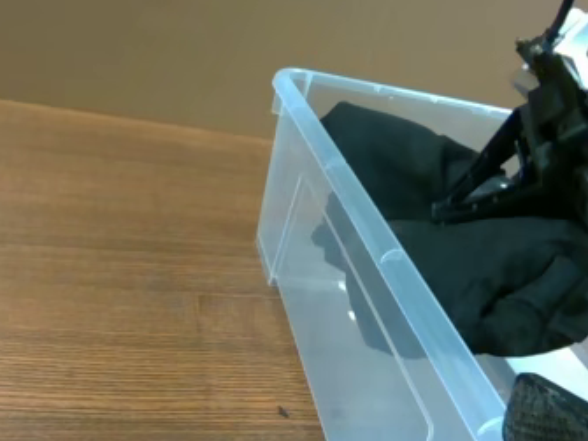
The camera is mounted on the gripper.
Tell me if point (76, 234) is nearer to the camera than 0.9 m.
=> yes
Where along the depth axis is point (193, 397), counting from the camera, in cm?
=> Measured from the camera, point (193, 397) is 31.2 cm away.
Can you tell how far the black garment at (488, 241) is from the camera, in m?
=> The camera is separated from the black garment at (488, 241) by 0.277 m.
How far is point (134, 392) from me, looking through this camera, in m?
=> The distance between the lens and point (134, 392) is 0.303 m.
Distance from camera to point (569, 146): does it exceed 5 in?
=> yes
